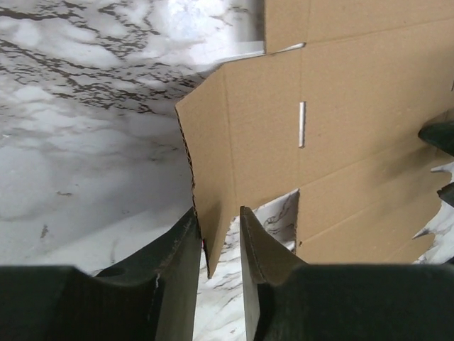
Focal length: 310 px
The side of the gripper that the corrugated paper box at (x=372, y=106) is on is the right.
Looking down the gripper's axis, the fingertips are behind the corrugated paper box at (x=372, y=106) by 0.093 m.
